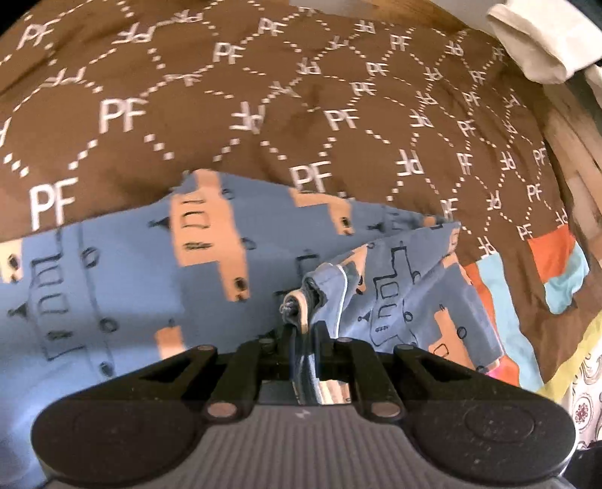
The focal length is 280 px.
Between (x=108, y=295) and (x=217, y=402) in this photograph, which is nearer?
(x=217, y=402)

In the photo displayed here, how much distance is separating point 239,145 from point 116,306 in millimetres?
139

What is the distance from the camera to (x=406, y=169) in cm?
23.9

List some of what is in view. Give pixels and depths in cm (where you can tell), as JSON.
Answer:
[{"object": "brown bedspread", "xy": [263, 94], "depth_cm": 20.8}, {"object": "white pillow", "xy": [538, 41]}, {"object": "pants", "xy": [113, 278], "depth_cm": 12.1}]

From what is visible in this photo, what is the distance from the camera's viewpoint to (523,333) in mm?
259

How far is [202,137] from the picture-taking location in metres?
0.172

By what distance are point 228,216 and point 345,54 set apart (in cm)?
27.4

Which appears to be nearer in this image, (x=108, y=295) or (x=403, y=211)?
(x=108, y=295)

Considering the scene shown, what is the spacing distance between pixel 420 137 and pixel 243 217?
20.6 cm

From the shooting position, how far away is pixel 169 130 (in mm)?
156

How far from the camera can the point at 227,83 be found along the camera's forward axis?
0.641 ft

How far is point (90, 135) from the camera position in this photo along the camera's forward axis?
0.120m

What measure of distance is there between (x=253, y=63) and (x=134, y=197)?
18.7 cm

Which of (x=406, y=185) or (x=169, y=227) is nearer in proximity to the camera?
(x=169, y=227)

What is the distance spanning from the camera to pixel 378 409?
0.198 feet

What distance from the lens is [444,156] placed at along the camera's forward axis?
0.262 m

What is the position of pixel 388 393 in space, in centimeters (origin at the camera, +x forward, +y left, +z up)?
(6.6, -2.3, -3.6)

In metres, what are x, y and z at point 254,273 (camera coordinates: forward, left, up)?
(0.173, 0.031, -0.008)
